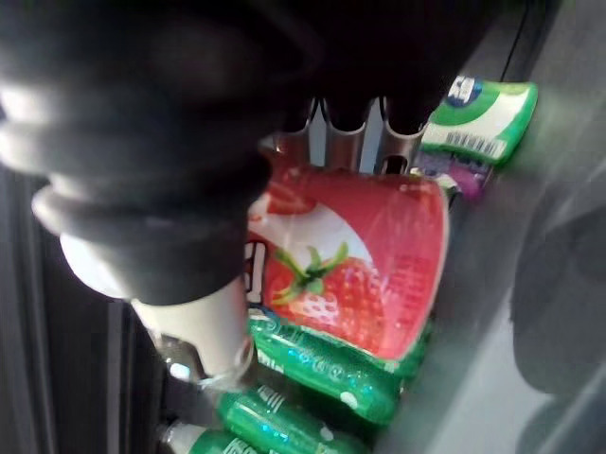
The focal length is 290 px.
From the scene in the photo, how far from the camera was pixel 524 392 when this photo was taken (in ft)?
0.373

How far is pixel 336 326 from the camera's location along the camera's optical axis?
0.307ft

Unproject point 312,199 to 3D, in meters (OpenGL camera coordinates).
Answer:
(0.006, 0.013, -0.095)

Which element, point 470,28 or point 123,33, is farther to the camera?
point 470,28

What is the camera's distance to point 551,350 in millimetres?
106

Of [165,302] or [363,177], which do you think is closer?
[165,302]

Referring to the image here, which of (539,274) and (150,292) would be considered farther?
(539,274)

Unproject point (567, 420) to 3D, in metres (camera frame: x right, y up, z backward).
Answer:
(0.086, -0.058, -0.088)

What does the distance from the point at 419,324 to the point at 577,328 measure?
5.9 centimetres

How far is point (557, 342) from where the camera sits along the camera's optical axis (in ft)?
0.343

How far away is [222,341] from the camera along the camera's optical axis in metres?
0.079

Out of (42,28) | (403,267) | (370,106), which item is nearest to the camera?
(42,28)

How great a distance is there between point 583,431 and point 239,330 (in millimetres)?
106

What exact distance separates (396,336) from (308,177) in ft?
0.194

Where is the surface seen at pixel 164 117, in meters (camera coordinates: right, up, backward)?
(-0.021, 0.019, -0.045)

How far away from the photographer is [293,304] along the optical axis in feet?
0.312

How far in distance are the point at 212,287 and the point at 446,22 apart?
0.262ft

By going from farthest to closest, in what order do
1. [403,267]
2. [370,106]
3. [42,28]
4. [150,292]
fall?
[370,106] → [403,267] → [150,292] → [42,28]

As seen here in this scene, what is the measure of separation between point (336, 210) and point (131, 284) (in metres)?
0.061

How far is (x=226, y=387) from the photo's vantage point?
0.089 meters

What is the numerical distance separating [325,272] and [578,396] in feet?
0.289

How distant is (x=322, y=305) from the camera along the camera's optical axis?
9.3 centimetres

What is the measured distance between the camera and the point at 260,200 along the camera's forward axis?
0.305ft
